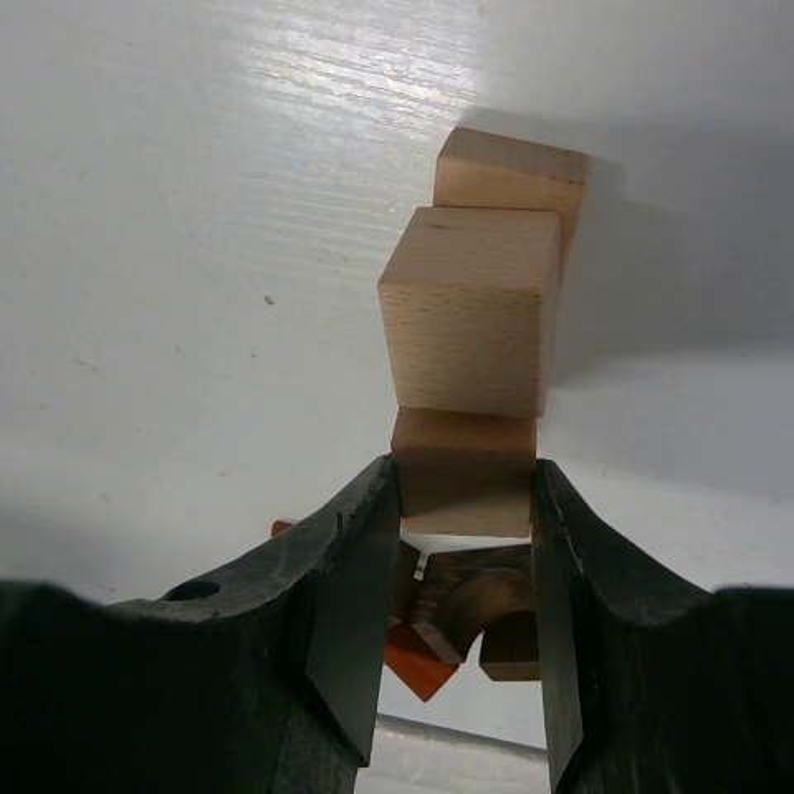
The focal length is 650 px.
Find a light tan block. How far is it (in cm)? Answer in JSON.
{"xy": [467, 288], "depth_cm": 11.0}
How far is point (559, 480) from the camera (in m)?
0.127
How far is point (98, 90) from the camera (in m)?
0.142
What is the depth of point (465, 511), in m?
0.146
